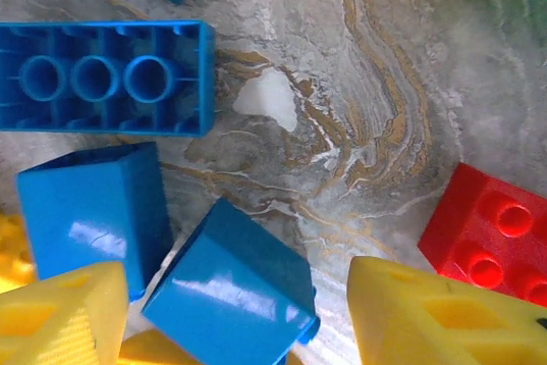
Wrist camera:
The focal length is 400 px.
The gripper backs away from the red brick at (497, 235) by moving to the left.
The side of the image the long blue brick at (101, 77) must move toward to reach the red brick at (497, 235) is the right.
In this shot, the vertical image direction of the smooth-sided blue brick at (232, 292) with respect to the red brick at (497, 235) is down.
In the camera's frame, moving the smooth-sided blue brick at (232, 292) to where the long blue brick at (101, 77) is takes 4.0cm to the left, 6.0cm up and 1.4cm forward.
